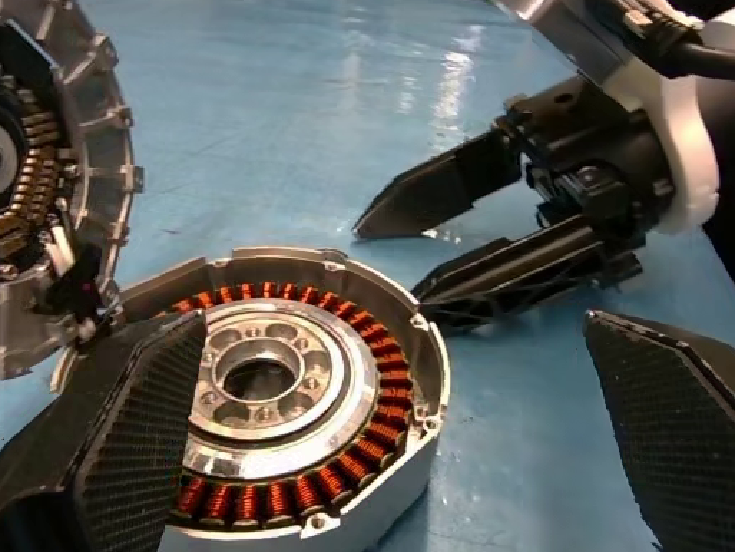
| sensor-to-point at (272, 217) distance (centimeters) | 25.3 |
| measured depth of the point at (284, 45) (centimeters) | 47.8 |
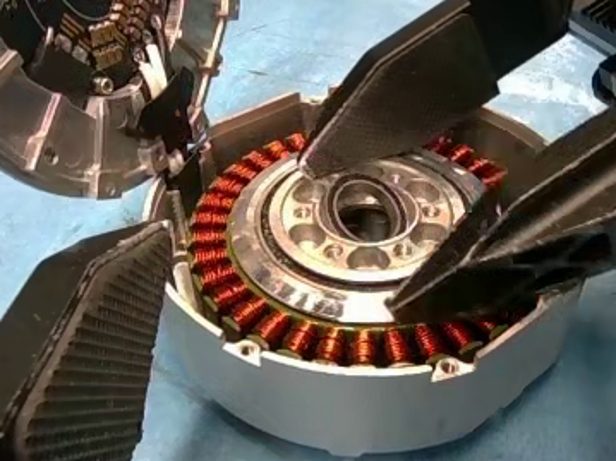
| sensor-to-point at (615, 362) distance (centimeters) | 14.5 |
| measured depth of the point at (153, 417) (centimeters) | 14.2 |
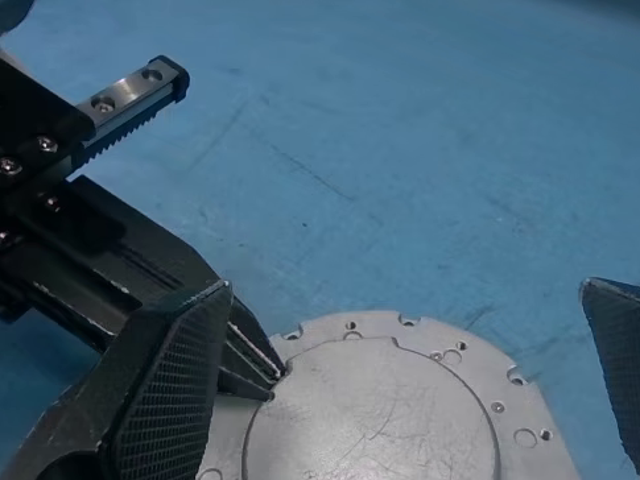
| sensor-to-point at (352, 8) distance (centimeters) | 41.2 |
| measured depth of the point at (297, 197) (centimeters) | 24.0 |
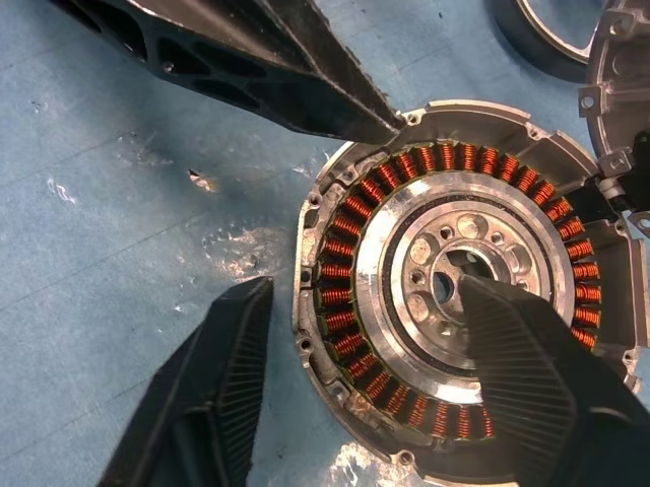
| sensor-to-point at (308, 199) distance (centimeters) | 10.6 |
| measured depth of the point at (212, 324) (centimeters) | 7.6 |
